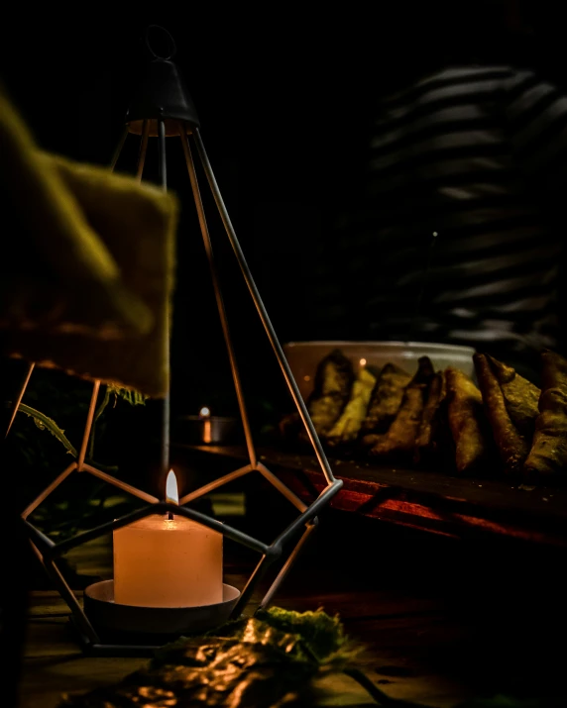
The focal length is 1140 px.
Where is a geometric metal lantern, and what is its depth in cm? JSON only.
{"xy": [181, 125], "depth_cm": 72.9}
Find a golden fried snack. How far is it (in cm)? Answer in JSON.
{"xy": [500, 418], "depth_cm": 88.4}
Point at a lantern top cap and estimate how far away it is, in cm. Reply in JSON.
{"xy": [161, 89], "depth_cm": 70.2}
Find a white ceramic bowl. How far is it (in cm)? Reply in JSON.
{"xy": [375, 355], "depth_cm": 117.8}
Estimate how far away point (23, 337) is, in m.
0.495
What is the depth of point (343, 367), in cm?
116.5
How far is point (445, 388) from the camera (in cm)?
96.9
